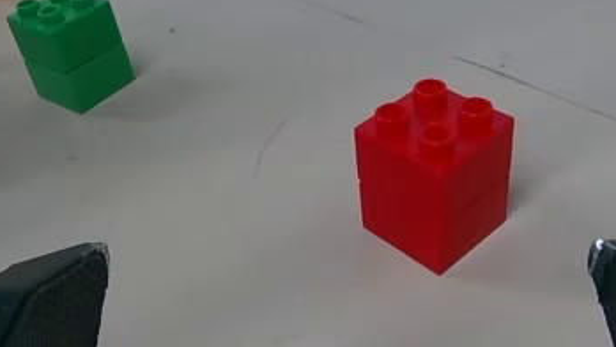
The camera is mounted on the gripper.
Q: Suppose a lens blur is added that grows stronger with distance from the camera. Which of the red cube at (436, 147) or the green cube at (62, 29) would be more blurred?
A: The green cube
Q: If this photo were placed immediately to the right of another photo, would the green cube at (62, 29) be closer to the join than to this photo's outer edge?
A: Yes
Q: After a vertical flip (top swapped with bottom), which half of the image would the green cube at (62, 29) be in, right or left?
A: Left
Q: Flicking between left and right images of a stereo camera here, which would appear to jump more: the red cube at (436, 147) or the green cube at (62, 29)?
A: The red cube
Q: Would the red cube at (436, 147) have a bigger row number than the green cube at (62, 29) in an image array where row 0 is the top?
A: Yes
